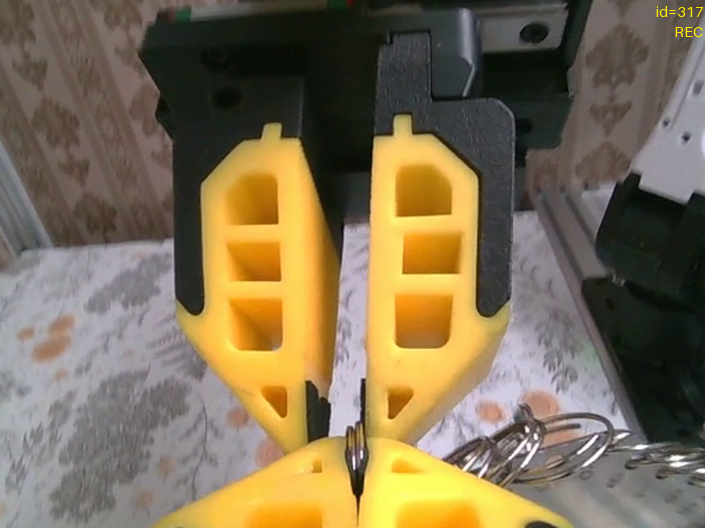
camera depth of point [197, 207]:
10.5 centimetres.
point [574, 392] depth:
41.9 centimetres.
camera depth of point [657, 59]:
61.3 centimetres.
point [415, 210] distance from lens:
11.0 centimetres.
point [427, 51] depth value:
10.3 centimetres.
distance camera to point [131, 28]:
63.3 centimetres.
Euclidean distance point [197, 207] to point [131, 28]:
63.6 centimetres.
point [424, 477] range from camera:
7.5 centimetres.
